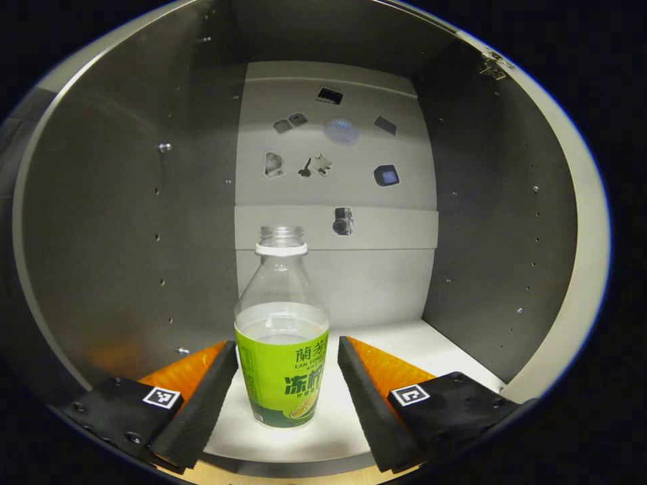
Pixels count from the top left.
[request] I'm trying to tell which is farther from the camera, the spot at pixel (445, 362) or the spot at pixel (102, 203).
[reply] spot at pixel (445, 362)
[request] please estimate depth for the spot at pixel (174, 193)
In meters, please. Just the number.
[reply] 0.129
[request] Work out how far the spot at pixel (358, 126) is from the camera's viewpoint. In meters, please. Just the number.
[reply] 0.329
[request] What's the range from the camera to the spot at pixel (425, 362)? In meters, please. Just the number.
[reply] 0.244
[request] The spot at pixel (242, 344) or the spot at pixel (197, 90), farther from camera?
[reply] spot at pixel (197, 90)
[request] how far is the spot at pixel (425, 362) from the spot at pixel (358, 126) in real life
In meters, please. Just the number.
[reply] 0.443
